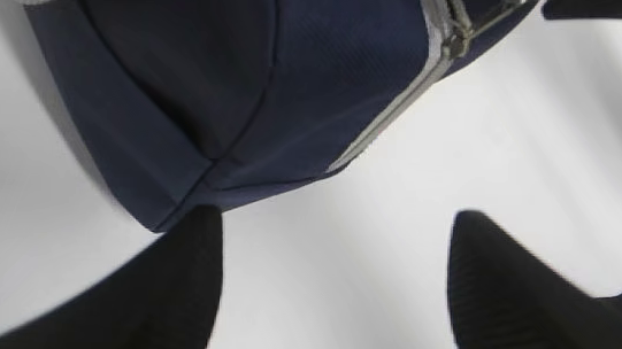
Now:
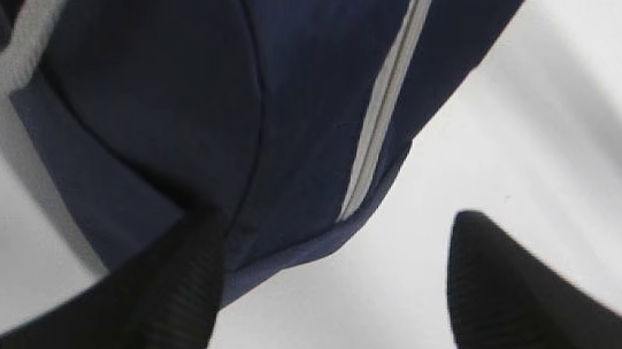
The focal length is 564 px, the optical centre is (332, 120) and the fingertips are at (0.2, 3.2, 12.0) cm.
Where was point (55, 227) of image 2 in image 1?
[57, 130]
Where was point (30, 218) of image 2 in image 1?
[35, 118]
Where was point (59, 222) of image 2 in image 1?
[62, 124]
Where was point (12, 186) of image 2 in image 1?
[21, 86]
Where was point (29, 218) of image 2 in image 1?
[34, 118]
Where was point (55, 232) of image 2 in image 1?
[57, 134]
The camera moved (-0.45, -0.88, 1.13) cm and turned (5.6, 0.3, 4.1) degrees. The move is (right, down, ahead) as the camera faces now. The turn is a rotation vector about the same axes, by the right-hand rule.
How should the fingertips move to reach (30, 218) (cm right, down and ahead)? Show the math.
In image 1: (35, 118)
Lens distortion: small
Without the rotation = (35, 118) rotated by (-5.6, -0.3, -4.1) degrees = (32, 195)
Parallax in y = 195 - 218 = -23 px
Pixels from centre = 195 - 120 = 75 px
Depth = (focal length · move down - pixels from centre · move ahead) / parallax = (564 · (-0.88) - 75 · 1.13) / (-23) = (-496.32 - 84.75) / (-23) = -581.07 / (-23) = 25.3 cm
Right of the camera ≈ -13.4 cm
Down from the camera ≈ 4.3 cm
From the fingertips = (right, down, depth) - fingertips = (-13.4, 4.3, 25.3) - (0.2, 3.2, 12.0) = (-13.6, 1.1, 13.3) cm
Is that point where the fingertips would close? no
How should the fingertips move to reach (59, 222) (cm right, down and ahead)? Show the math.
In image 1: (62, 124)
Lens distortion: small
Without the rotation = (62, 124) rotated by (-5.6, -0.3, -4.1) degrees = (59, 199)
Parallax in y = 199 - 222 = -23 px
Pixels from centre = 199 - 120 = 79 px
Depth = (focal length · move down - pixels from centre · move ahead) / parallax = (564 · (-0.88) - 79 · 1.13) / (-23) = (-496.32 - 89.27) / (-23) = -585.59 / (-23) = 25.5 cm
Right of the camera = (x - centre x) · depth / focal length = (59 - 332) · 25.5 / 564 = -12.3 cm
Down from the camera = (y - centre y) · depth / focal length = (222 - 120) · 25.5 / 564 = 4.6 cm
From the fingertips = (right, down, depth) - fingertips = (-12.3, 4.6, 25.5) - (0.2, 3.2, 12.0) = (-12.5, 1.4, 13.5) cm
Is that point where the fingertips would close? no
